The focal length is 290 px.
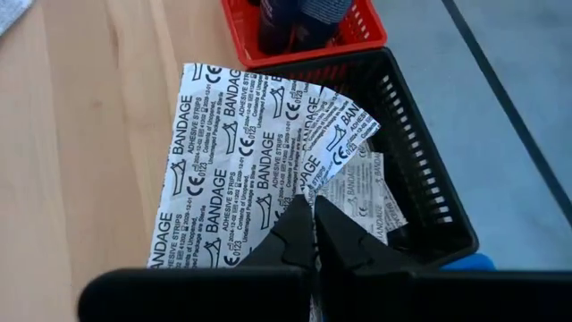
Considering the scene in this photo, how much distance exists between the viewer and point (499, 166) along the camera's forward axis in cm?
126.0

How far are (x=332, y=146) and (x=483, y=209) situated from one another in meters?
1.352

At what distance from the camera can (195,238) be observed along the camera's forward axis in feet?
0.338

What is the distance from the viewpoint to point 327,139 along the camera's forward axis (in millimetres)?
115

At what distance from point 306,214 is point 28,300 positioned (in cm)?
20.3

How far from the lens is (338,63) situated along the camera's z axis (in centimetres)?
21.6

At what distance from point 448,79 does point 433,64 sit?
9.8 cm

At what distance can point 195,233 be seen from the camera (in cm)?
10.3

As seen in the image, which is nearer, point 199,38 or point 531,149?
point 199,38

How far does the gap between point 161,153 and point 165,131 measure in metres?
0.019

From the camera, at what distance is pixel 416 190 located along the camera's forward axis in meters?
0.216

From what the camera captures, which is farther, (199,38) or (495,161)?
(495,161)

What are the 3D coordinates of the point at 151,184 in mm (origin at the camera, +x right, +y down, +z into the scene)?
(-98, 19, 213)

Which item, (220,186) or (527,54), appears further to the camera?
(527,54)

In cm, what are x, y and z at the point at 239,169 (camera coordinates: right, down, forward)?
(-1.7, 0.4, 11.1)

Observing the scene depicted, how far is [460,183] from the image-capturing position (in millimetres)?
1203

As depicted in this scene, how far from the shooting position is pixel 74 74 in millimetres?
228
